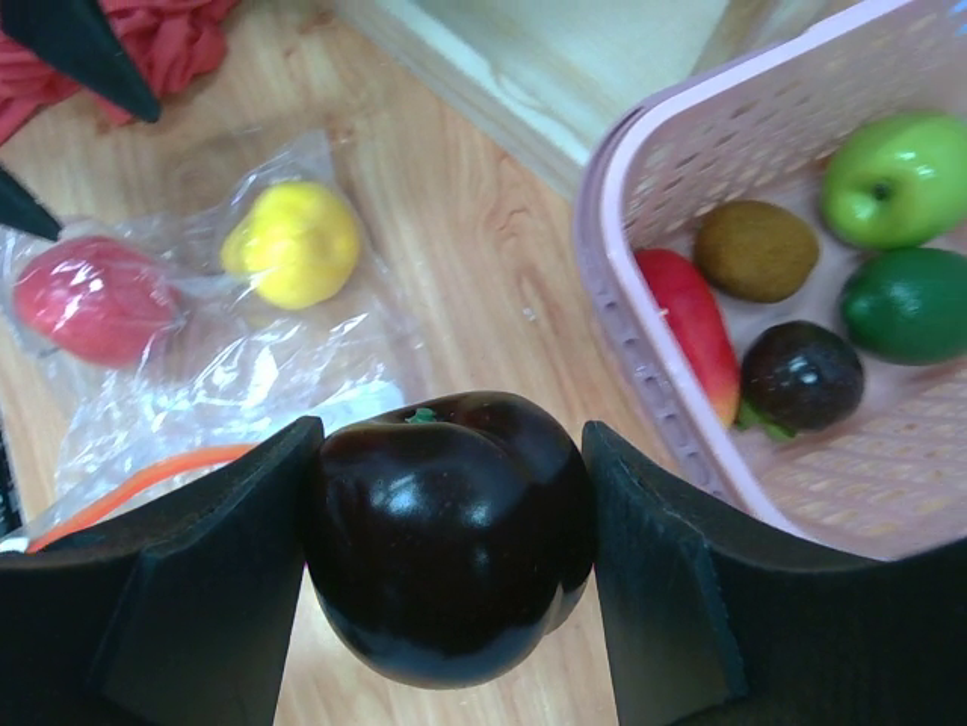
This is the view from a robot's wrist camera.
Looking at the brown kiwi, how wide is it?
2.7 inches
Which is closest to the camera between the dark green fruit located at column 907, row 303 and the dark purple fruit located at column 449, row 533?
the dark purple fruit
